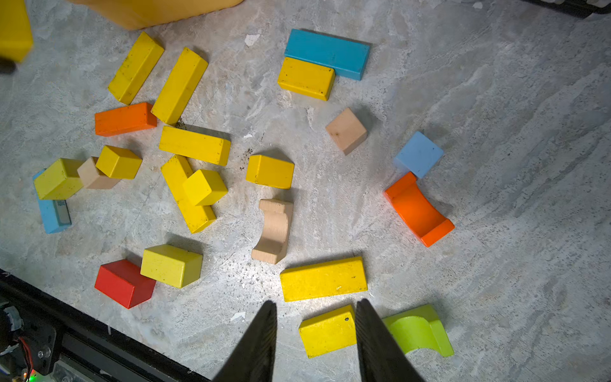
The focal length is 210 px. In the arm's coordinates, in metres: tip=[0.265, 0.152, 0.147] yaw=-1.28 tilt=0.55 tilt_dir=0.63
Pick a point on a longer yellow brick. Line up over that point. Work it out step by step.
Longer yellow brick: at (334, 277)
Going straight down, the gripper lands at: (336, 246)
Error right in the picture: about -0.001 m
Error up in the picture: about -0.028 m
Picture right, in the arm's axes = (cos(yaw), sin(yaw)) = (cos(-1.28), sin(-1.28)) = (0.287, -0.958)
Picture up, in the arm's axes = (-sin(yaw), cos(yaw)) = (0.958, 0.287)
Move = error right * picture right + error up * picture up = -0.001 * (0.287, -0.958) + (-0.028) * (0.958, 0.287) = (-0.027, -0.007) m
New position = tip + move = (0.265, 0.152) + (-0.027, -0.007) = (0.238, 0.145) m
Distance to move = sqrt((-0.027)^2 + (-0.007)^2) = 0.028 m
Already lined up (within 0.02 m)? 0.028 >= 0.02, so no
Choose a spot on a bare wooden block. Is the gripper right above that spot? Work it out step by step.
Bare wooden block: at (347, 130)
Going straight down, the gripper lands at: (336, 246)
Error right in the picture: about 0.012 m
Error up in the picture: about 0.111 m
Picture right, in the arm's axes = (cos(yaw), sin(yaw)) = (cos(-1.28), sin(-1.28)) = (0.287, -0.958)
Picture up, in the arm's axes = (-sin(yaw), cos(yaw)) = (0.958, 0.287)
Move = error right * picture right + error up * picture up = 0.012 * (0.287, -0.958) + 0.111 * (0.958, 0.287) = (0.110, 0.020) m
New position = tip + move = (0.265, 0.152) + (0.110, 0.020) = (0.375, 0.172) m
Distance to move = sqrt(0.110^2 + 0.020^2) = 0.112 m
Lined up (within 0.02 m)? 0.112 >= 0.02, so no
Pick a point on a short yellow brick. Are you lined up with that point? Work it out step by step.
Short yellow brick: at (172, 265)
Going straight down, the gripper lands at: (336, 246)
Error right in the picture: about -0.182 m
Error up in the picture: about -0.024 m
Picture right, in the arm's axes = (cos(yaw), sin(yaw)) = (cos(-1.28), sin(-1.28)) = (0.287, -0.958)
Picture up, in the arm's axes = (-sin(yaw), cos(yaw)) = (0.958, 0.287)
Move = error right * picture right + error up * picture up = -0.182 * (0.287, -0.958) + (-0.024) * (0.958, 0.287) = (-0.075, 0.167) m
New position = tip + move = (0.265, 0.152) + (-0.075, 0.167) = (0.190, 0.319) m
Distance to move = sqrt((-0.075)^2 + 0.167^2) = 0.183 m
Lined up (within 0.02 m)? 0.183 >= 0.02, so no
